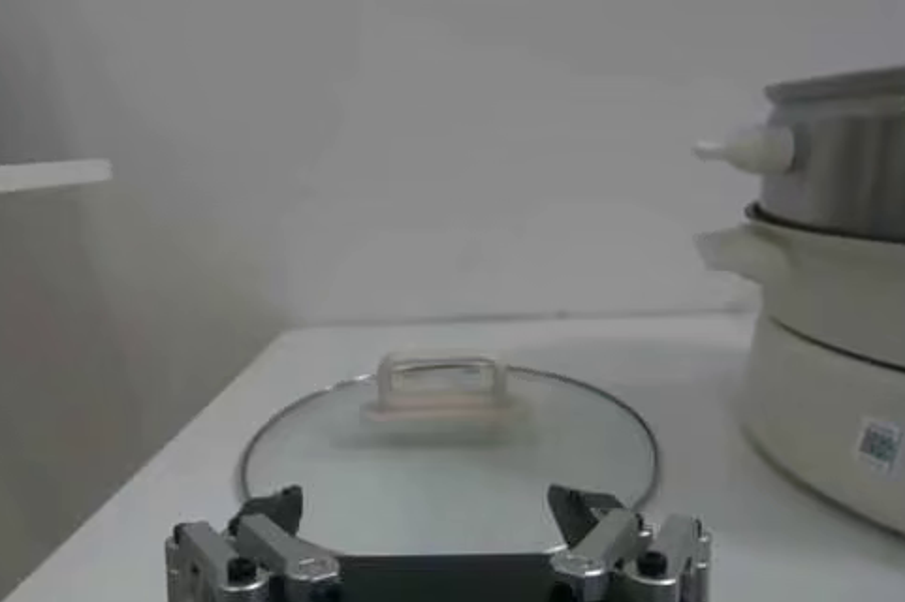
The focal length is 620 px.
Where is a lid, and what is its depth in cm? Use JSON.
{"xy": [424, 452], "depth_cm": 43.1}
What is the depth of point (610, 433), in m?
0.430
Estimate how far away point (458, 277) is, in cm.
71.5
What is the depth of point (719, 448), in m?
0.403
